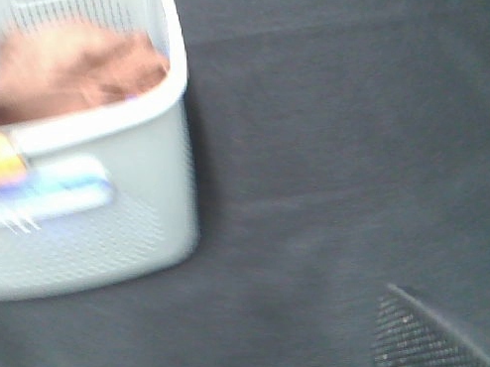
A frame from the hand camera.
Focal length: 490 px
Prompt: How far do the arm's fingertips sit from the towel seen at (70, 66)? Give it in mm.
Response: approximately 445 millimetres

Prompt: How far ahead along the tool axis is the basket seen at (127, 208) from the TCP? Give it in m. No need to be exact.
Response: approximately 0.26 metres

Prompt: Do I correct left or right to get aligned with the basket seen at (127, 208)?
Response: left

